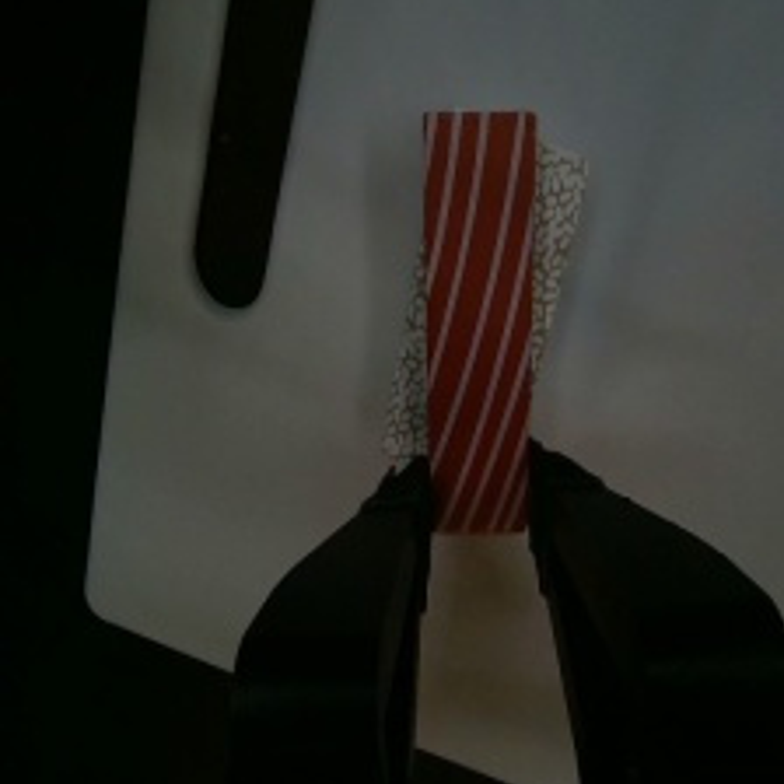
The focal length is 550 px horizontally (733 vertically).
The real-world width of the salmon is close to 24 millimetres.
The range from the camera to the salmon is 129 millimetres.
